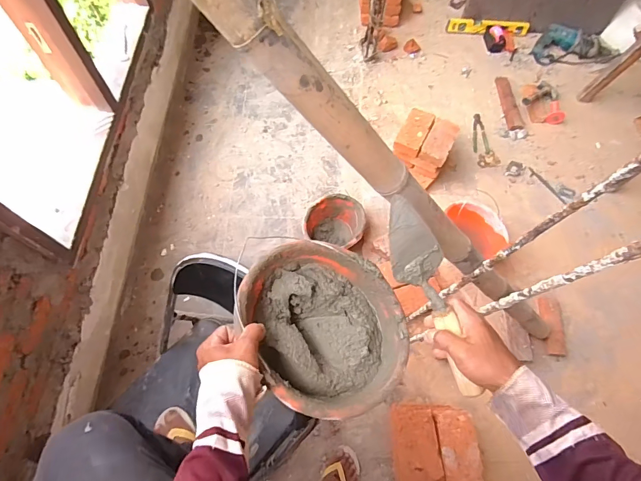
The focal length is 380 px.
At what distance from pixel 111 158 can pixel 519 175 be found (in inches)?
69.24

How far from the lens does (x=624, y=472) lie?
1.161 feet

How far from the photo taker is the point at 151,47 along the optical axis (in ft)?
5.323

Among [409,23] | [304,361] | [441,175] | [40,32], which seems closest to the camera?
[304,361]

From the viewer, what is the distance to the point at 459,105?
6.530 feet

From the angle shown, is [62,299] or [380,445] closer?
[62,299]

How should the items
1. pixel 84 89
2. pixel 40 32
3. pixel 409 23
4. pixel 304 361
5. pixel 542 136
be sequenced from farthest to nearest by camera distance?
pixel 409 23 → pixel 542 136 → pixel 84 89 → pixel 40 32 → pixel 304 361

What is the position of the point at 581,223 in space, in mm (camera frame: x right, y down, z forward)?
(1228, -78, 1765)

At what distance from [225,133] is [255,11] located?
1649 millimetres

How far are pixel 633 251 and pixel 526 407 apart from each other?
195mm

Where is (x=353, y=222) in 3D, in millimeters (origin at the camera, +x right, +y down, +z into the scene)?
(144, -80, 1646)

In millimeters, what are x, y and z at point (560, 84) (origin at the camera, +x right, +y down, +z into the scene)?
(1393, -905, 2179)

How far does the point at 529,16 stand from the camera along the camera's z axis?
219.5 centimetres

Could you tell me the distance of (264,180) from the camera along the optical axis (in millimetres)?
1796

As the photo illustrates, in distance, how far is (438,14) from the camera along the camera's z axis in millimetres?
2207

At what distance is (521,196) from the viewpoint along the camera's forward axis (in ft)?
5.826

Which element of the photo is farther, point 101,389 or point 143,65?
point 143,65

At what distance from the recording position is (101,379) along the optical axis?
1.329 m

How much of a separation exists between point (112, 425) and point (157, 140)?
1529 mm

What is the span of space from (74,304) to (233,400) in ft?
3.253

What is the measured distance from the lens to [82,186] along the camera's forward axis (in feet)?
4.192

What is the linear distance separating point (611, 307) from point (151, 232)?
194.1 cm

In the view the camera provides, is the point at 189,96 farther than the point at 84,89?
Yes
